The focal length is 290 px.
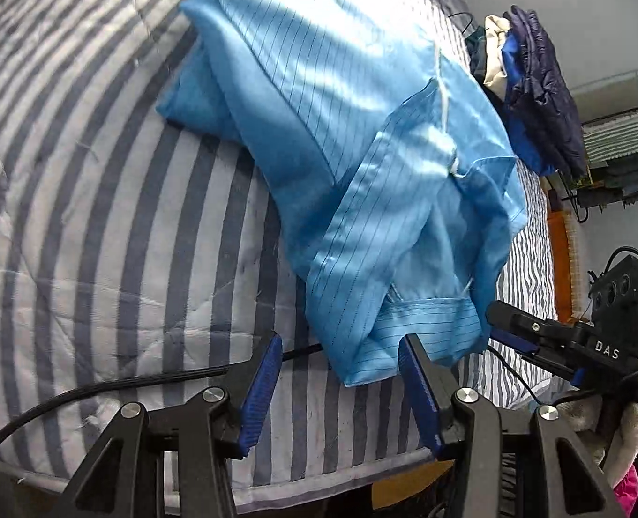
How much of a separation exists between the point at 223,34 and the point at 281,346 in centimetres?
15.1

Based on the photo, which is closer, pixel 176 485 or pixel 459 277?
pixel 176 485

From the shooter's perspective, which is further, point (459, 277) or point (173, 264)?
point (459, 277)

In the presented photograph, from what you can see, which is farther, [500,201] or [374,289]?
[500,201]

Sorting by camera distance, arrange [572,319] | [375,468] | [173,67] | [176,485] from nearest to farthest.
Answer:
[176,485]
[173,67]
[375,468]
[572,319]

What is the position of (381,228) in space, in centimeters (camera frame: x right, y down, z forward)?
(2.9, -1.4, 13.2)

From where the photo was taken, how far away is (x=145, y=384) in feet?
0.323

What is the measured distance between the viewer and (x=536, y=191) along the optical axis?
455mm

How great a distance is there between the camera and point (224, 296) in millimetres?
128

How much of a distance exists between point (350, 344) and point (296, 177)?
0.270 ft

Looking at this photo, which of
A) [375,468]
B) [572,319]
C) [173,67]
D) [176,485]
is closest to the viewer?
[176,485]

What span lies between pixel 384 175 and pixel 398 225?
25mm

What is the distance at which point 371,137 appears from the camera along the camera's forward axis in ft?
0.447

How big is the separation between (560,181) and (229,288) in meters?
2.704

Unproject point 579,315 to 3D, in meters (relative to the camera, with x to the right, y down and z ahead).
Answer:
(1.500, 0.320, 1.132)

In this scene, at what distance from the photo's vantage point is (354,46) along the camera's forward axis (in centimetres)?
13.6

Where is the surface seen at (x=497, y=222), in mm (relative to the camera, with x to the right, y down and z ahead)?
(133, -28, 185)

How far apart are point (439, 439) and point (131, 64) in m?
0.214

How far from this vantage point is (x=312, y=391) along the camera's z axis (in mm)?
144

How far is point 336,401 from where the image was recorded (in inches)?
5.95

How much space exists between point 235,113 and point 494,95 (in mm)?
485

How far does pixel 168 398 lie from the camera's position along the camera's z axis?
103 millimetres

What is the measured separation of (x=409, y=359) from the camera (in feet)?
0.323
